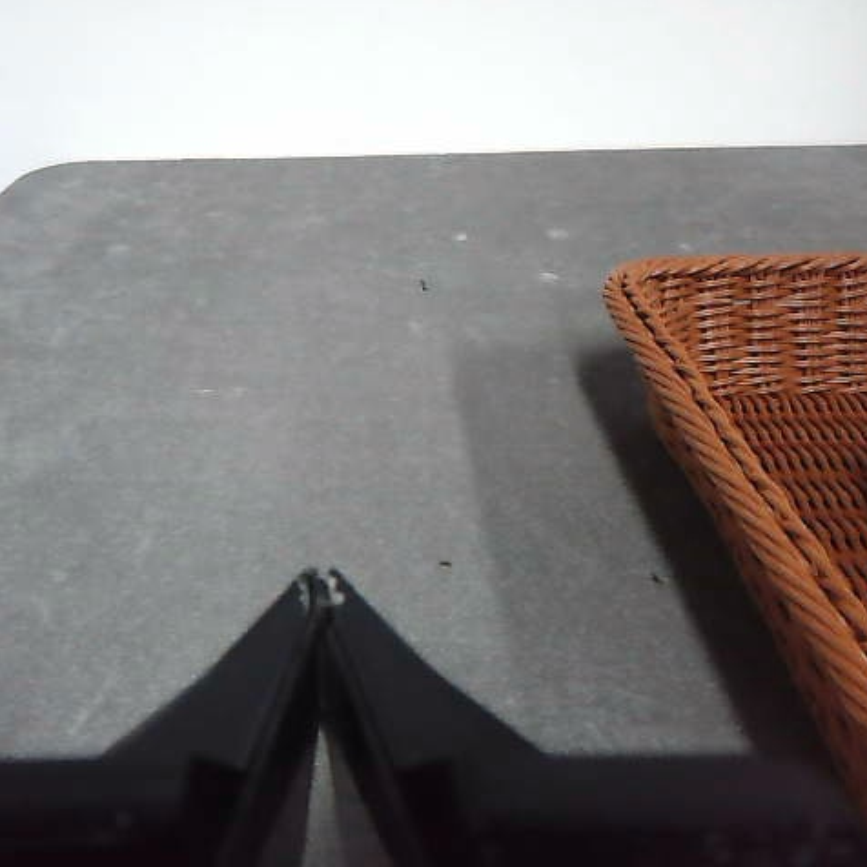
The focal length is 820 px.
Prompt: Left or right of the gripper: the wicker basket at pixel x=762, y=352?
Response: Right for the wicker basket at pixel x=762, y=352.

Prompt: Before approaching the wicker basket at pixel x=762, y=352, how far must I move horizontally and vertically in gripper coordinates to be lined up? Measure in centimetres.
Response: Go 19.6 cm right and 2.6 cm down.

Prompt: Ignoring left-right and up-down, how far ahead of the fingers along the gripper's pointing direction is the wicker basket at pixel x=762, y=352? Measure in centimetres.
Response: The wicker basket at pixel x=762, y=352: 25.4 cm.

